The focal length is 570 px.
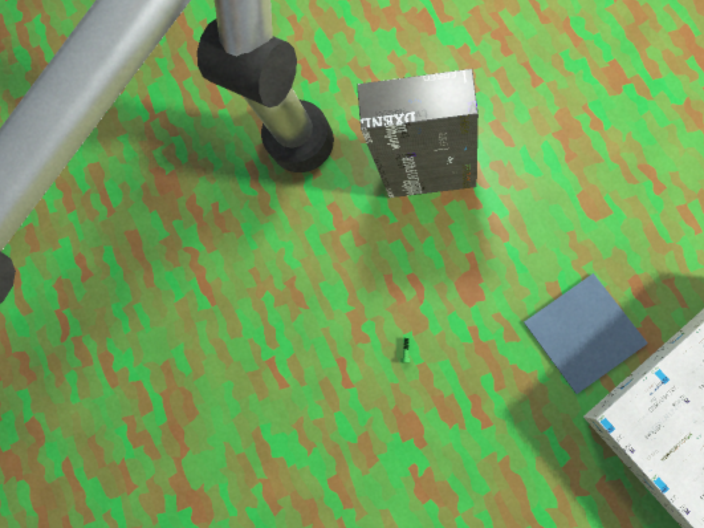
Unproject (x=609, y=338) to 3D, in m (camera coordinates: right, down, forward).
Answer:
(0.254, 0.074, 0.537)

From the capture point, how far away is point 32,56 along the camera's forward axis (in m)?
0.751

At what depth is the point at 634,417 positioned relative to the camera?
46.8cm

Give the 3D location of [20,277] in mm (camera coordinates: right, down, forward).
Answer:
(-360, 16, 686)

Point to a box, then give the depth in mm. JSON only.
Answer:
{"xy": [422, 132], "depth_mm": 474}

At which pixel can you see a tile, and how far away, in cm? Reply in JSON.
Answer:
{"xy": [585, 333], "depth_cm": 54.3}

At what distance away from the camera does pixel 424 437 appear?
55.7 cm

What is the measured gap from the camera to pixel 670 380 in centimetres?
46.8

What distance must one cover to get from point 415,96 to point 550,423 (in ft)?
1.087

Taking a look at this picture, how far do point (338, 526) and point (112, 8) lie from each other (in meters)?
0.467

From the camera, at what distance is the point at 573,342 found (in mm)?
543

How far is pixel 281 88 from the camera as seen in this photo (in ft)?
1.671

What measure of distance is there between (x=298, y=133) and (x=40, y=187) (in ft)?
0.805

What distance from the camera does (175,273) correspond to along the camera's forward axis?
65.0cm

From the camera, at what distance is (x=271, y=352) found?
1.998 ft
